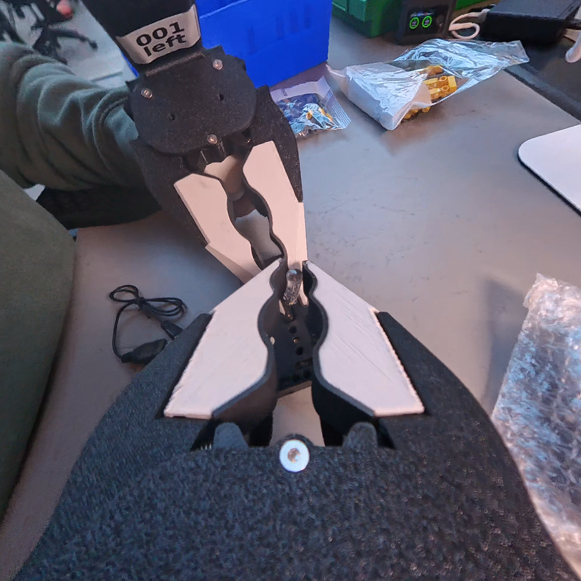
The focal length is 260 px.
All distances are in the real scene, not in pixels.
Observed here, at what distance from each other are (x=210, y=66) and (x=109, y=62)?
356.1 cm

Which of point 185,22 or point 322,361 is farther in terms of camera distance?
point 185,22

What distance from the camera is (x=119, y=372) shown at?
0.216 meters

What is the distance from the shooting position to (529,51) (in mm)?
354

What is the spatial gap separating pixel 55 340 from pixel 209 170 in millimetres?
202

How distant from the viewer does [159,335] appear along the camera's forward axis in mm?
228

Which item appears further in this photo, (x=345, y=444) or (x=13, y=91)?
(x=13, y=91)

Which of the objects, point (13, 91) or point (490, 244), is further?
point (13, 91)

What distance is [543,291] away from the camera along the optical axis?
171 mm

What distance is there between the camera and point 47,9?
9.405ft

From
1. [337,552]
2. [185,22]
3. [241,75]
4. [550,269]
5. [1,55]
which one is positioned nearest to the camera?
[337,552]

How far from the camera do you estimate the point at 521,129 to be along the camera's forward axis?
11.09 inches

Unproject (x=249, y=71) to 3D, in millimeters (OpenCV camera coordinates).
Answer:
(-60, -321, 380)

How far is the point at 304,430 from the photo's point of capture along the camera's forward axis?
6.89 inches

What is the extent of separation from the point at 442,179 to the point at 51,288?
1.284ft

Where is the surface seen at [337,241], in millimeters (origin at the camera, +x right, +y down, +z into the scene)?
(45, -47, 247)

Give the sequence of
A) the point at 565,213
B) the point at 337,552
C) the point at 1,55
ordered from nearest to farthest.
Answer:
the point at 337,552
the point at 565,213
the point at 1,55

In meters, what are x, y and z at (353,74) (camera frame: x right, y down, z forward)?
(0.083, -0.284, 0.337)

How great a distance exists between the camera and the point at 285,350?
19.6 centimetres

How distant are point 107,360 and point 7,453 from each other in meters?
0.077

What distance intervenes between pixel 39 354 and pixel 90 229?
0.158 m

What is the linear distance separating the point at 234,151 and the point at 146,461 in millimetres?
170

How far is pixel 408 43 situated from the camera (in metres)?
0.412
